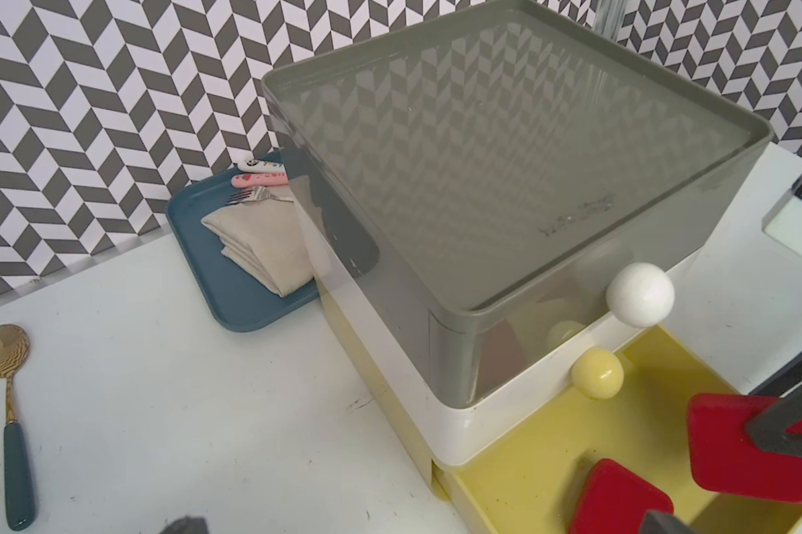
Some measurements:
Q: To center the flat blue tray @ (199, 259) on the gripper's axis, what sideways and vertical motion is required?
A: 20.7 centimetres left, then 11.8 centimetres down
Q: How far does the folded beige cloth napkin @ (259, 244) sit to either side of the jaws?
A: 13.5 centimetres left
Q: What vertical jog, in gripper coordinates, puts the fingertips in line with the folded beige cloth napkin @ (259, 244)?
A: 9.3 centimetres down
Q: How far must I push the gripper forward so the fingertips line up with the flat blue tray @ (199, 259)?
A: approximately 36.2 centimetres
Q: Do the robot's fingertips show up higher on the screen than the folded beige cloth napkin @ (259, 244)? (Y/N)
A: N
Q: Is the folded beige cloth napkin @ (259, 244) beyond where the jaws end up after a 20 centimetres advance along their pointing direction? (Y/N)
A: Y
